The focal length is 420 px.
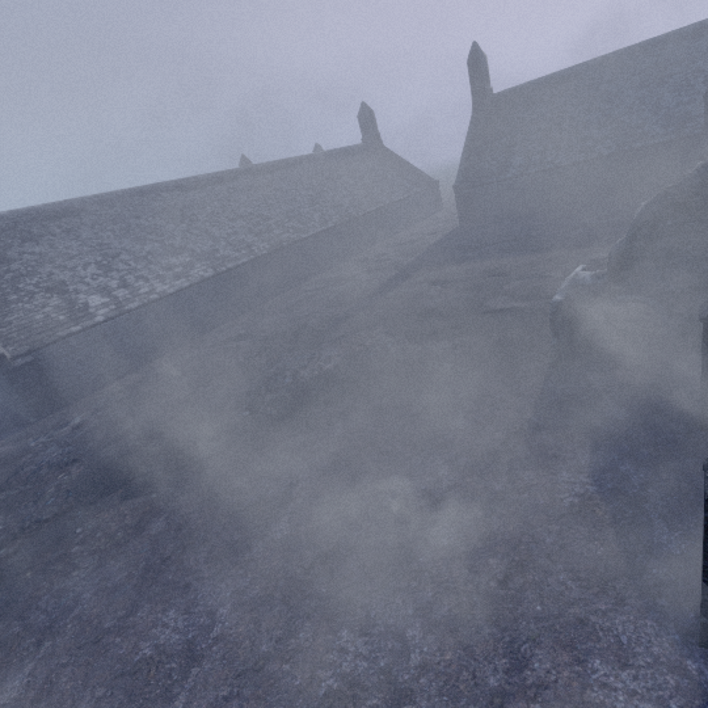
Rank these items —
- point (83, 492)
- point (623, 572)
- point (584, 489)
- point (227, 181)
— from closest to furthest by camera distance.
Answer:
point (623, 572)
point (584, 489)
point (83, 492)
point (227, 181)

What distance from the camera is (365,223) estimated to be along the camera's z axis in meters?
38.5

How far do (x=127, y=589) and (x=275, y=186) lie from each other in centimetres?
3366

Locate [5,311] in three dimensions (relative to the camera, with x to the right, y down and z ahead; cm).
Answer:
(-1589, -192, 2024)

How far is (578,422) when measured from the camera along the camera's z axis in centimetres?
870

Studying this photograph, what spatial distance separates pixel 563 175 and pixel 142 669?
3498cm

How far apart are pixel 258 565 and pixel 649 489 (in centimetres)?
698

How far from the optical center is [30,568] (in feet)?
31.9

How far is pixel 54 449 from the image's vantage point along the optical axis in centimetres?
1582

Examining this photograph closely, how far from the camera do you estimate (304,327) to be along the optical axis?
69.2ft

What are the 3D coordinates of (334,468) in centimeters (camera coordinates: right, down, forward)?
(-42, 269, 977)

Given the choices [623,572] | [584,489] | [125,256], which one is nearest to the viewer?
[623,572]

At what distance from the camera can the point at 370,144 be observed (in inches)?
1933

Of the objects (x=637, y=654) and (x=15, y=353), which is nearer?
(x=637, y=654)

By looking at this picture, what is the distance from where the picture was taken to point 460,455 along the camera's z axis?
8.87 meters

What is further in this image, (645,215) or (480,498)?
(645,215)

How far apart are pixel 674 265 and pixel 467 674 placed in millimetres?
9582

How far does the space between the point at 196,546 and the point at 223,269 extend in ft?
69.1

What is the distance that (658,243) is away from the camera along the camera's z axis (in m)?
9.41

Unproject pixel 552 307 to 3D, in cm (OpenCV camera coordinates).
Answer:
(526, -122, 1083)

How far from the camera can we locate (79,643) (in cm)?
738

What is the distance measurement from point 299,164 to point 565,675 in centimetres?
4223

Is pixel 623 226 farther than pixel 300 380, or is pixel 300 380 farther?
pixel 623 226
